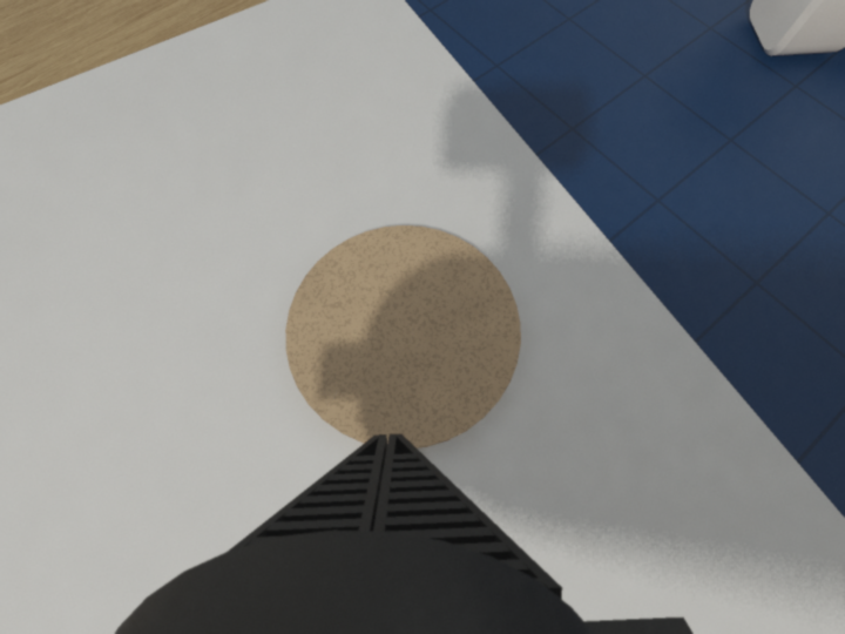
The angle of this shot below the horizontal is 69 degrees.
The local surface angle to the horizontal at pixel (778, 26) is 90 degrees.
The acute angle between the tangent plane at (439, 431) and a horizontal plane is 0 degrees.
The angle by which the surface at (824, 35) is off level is 90 degrees.
